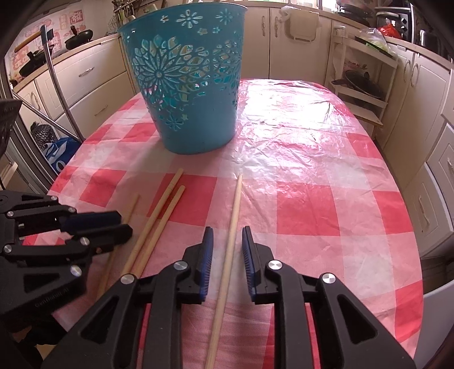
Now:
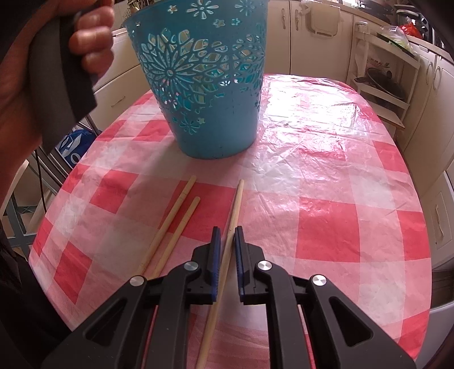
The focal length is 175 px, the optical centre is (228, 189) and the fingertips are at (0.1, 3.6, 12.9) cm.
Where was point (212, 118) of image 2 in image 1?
[194, 115]
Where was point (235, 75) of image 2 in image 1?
[215, 76]
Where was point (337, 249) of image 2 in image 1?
[316, 224]
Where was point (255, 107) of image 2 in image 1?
[233, 105]
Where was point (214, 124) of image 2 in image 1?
[196, 120]
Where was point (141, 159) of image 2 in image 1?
[128, 158]
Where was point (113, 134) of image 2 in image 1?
[100, 138]
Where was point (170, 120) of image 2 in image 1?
[156, 118]
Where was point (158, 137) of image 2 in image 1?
[144, 138]
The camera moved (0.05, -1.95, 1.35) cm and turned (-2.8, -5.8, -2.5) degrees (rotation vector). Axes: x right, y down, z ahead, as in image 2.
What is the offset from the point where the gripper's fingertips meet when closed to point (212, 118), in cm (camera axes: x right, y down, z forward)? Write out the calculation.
Same point in image 1: (194, 115)
Lens distortion: too large to triangulate
Depth by eye ≈ 14.0 cm
Right of the camera ≈ -1.3 cm
Down from the camera ≈ -6.1 cm
From the fingertips = (right, down, depth) − fingertips = (-1.3, -6.1, 14.0) − (0.1, 3.6, 12.9) = (-1.4, -9.7, 1.1) cm
Between the fingers? no
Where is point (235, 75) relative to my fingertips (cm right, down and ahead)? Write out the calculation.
Same point in image 1: (215, 76)
Lens distortion: too large to triangulate
Depth by eye ≈ 11.3 cm
Right of the camera ≈ 0.6 cm
Down from the camera ≈ -8.8 cm
From the fingertips = (right, down, depth) − fingertips = (0.6, -8.8, 11.3) − (0.1, 3.6, 12.9) = (0.5, -12.4, -1.6) cm
Between the fingers? no
